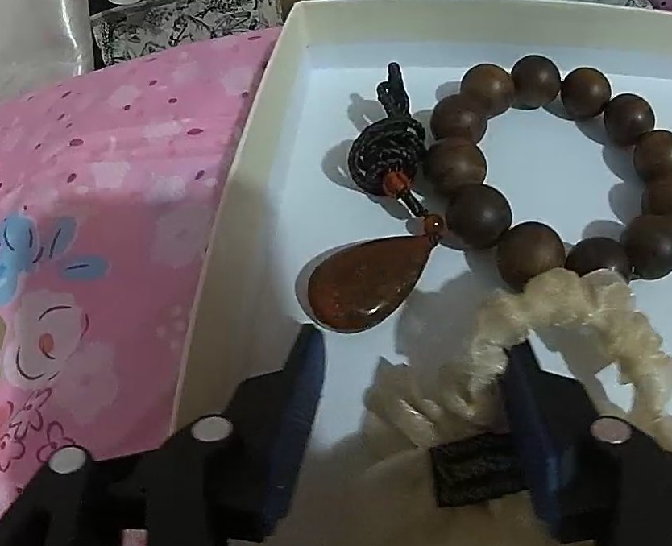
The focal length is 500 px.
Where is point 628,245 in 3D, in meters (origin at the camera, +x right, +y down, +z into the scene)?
(0.082, -0.006, 0.123)

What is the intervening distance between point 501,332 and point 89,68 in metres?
0.48

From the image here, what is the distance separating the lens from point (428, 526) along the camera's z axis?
0.334ft

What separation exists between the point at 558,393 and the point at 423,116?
4.66 inches

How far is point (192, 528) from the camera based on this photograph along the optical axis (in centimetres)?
6.2

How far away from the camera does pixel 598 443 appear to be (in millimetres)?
71

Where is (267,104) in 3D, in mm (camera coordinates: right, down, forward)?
(-22, -52, 150)

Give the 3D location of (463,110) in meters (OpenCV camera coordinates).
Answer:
(0.041, -0.052, 0.151)

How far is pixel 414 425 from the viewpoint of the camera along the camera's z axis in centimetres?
11.5

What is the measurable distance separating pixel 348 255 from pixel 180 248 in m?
0.06

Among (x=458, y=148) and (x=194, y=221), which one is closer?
(x=458, y=148)

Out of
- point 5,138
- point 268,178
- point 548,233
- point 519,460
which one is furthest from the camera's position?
point 5,138

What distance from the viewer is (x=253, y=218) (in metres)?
0.14

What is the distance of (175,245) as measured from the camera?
6.42 inches

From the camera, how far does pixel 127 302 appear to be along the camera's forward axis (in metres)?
0.15

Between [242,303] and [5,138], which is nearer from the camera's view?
[242,303]

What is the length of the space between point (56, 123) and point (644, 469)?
25.0 cm

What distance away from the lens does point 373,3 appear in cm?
16.6

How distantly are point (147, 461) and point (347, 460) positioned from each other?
2.28 inches

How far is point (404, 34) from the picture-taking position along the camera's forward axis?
17.4 cm

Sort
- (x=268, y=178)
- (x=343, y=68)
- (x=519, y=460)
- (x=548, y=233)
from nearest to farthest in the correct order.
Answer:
(x=519, y=460), (x=548, y=233), (x=268, y=178), (x=343, y=68)

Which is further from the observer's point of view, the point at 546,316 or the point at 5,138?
the point at 5,138

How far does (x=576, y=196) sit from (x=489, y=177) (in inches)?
1.18
